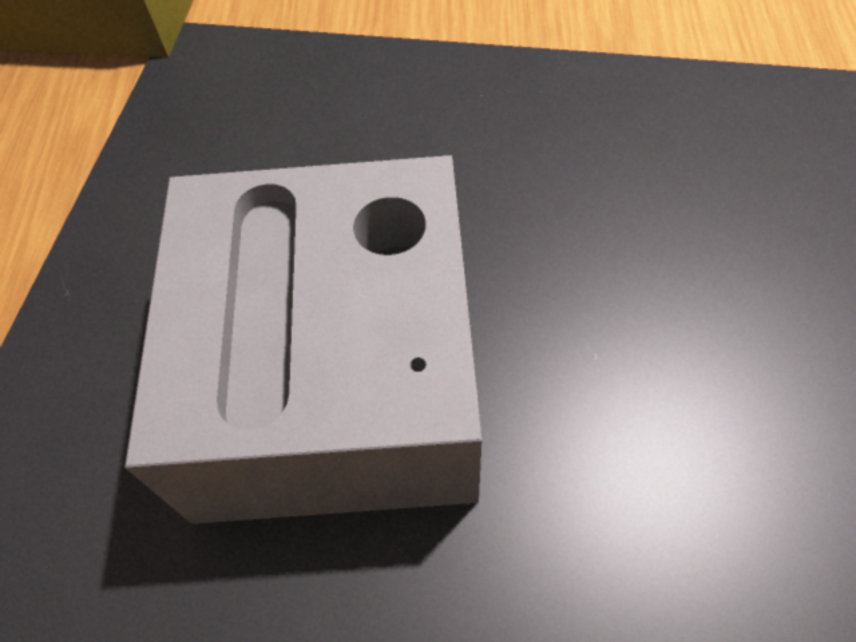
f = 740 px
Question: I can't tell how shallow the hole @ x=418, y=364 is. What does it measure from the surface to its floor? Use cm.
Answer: ~0.8 centimetres

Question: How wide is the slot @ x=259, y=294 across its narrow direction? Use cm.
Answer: ~2.1 centimetres

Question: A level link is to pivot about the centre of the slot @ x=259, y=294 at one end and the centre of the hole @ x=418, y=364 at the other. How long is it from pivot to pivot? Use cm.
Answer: ~5.6 centimetres

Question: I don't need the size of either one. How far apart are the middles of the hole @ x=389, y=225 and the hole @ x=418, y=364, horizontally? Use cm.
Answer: ~5.3 centimetres

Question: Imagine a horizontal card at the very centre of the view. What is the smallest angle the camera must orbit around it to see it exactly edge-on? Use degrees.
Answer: ~59 deg

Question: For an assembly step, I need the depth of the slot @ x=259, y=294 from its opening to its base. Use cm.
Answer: ~0.9 centimetres

